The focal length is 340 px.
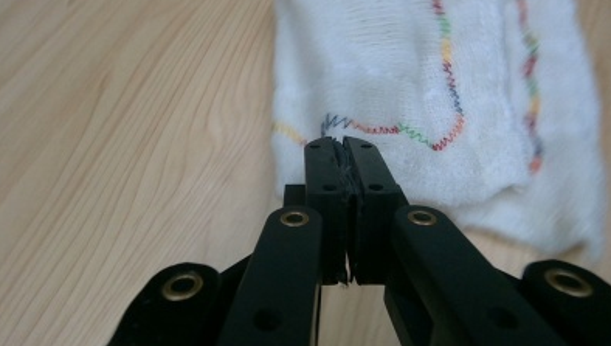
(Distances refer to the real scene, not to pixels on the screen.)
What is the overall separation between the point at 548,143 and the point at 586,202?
28mm

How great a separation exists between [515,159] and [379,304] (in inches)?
3.23

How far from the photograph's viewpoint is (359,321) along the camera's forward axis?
4.71 inches

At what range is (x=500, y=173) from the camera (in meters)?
0.134

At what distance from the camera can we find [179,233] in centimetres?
14.2

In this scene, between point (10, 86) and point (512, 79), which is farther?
point (10, 86)

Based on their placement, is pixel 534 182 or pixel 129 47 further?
pixel 129 47

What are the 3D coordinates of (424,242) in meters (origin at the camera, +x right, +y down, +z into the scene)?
(0.025, 0.014, 0.069)

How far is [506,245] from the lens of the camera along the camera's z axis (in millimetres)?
125

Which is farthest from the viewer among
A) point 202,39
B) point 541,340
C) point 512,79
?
point 202,39

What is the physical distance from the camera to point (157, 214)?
14.7 centimetres

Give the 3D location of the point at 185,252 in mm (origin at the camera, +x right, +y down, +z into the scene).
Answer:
(-49, 32, 138)

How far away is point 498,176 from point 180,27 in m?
0.184

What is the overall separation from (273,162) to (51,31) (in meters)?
0.171

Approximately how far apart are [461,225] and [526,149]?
48mm

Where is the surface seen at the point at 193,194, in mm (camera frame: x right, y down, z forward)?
(-49, 10, 149)

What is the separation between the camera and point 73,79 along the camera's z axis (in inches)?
7.38

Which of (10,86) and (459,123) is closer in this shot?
(459,123)

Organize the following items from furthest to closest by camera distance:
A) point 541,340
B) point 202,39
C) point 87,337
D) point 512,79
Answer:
point 202,39, point 512,79, point 87,337, point 541,340

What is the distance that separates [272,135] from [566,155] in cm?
12.6

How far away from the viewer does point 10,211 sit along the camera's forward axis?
156 mm

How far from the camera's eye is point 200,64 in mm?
182

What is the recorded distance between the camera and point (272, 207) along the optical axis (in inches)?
5.58
